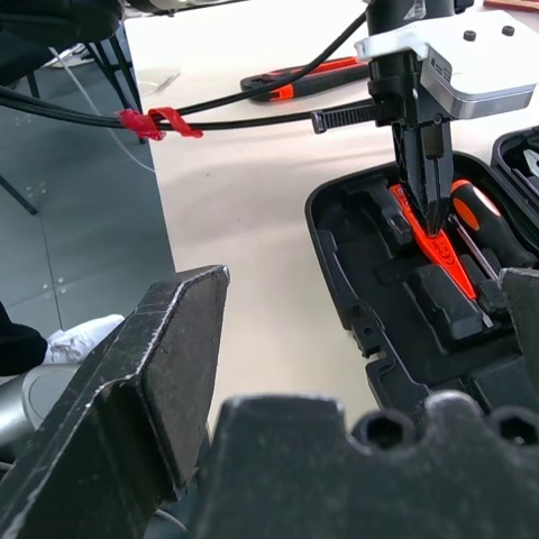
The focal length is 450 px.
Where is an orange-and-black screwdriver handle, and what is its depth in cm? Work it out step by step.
Position in the image: (477, 212)
Endpoints: (474, 240), (503, 217)
Size in the image = sqrt((503 - 474)^2 + (240 - 217)^2) = 37 px
Real size ≈ 2.3 cm
Depth = focal length * real size / size in the image = 450 * 2.3 / 37 = 28.0 cm
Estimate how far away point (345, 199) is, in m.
0.309
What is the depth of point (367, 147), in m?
0.365
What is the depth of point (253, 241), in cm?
31.1
